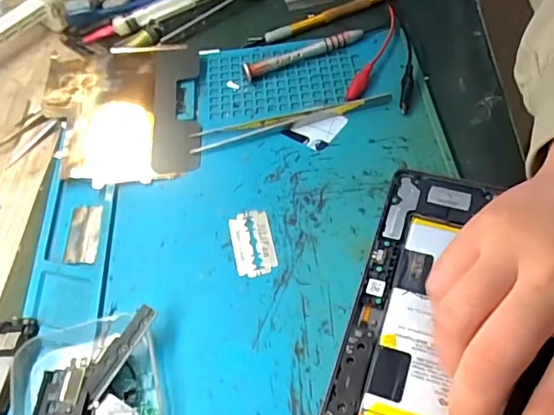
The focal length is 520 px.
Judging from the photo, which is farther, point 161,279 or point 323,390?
point 161,279

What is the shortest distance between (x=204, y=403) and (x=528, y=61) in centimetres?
27.1

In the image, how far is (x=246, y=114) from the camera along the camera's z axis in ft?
1.155

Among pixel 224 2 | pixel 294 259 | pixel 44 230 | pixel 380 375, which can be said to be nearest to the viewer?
pixel 380 375

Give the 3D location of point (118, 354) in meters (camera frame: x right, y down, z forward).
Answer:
(-0.074, 0.070, 0.252)

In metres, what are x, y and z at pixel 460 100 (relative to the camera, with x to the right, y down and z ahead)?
(0.123, -0.072, 0.339)

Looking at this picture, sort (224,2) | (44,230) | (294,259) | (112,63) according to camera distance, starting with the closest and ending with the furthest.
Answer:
(294,259) < (44,230) < (112,63) < (224,2)

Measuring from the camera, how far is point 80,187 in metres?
0.328

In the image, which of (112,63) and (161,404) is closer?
(161,404)

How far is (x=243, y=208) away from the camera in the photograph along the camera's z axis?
12.11 inches

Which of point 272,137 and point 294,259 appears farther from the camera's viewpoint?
point 272,137

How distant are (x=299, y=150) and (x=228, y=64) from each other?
0.101 m

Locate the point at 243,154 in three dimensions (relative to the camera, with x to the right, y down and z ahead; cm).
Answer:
(-2.1, -3.4, 33.2)

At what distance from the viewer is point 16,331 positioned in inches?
10.87

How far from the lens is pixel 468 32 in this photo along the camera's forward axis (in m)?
0.374

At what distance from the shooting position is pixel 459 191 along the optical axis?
11.31 inches

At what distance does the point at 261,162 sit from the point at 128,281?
105mm

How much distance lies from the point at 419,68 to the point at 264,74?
0.108 meters

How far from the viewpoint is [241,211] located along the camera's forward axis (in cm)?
30.7

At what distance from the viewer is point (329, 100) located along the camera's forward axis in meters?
0.351

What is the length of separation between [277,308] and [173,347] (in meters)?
0.056

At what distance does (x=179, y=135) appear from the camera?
13.52 inches

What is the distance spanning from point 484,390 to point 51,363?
0.198 metres
